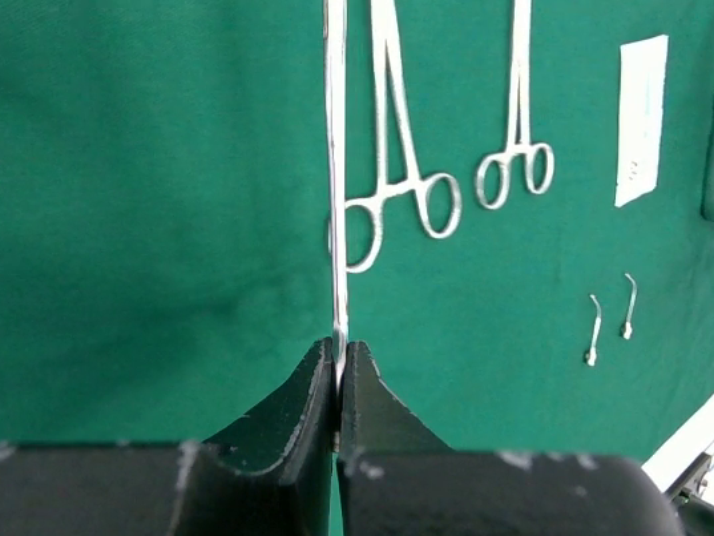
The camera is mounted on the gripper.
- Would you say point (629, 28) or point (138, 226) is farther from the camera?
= point (629, 28)
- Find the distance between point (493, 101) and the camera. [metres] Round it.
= 0.23
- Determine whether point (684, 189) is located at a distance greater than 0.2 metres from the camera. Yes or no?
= Yes.
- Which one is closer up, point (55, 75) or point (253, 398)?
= point (55, 75)
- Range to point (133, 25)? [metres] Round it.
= 0.14
